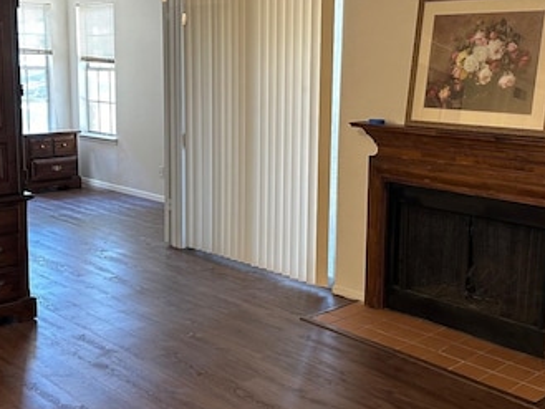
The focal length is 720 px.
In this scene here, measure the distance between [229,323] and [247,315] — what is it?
0.60 feet

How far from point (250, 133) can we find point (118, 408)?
2.56m

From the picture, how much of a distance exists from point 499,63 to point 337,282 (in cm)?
188

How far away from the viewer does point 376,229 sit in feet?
14.9

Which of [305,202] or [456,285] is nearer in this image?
[456,285]

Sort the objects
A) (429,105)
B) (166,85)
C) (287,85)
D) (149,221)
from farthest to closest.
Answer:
(149,221) > (166,85) > (287,85) > (429,105)

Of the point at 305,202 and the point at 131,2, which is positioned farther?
the point at 131,2

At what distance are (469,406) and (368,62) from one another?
2.19 m

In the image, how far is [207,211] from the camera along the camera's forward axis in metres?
5.82

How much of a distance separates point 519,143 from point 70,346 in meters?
2.63

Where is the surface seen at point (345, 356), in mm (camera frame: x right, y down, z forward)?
(393, 815, 3887)

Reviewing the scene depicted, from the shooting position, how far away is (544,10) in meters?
3.62

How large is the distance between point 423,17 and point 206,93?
2060mm

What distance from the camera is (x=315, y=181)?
4.93 m

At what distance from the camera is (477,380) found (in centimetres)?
358

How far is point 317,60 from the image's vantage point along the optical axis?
15.7 ft

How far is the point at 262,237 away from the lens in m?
5.39

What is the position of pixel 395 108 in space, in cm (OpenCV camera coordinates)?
(76, -59, 439)

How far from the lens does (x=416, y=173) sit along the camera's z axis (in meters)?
4.24

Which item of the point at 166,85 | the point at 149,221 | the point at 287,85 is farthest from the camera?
the point at 149,221

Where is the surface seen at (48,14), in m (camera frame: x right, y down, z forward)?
(-2.75, -2.35, 8.84)

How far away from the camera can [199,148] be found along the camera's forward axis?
579 cm

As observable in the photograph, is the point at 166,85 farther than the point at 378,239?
Yes
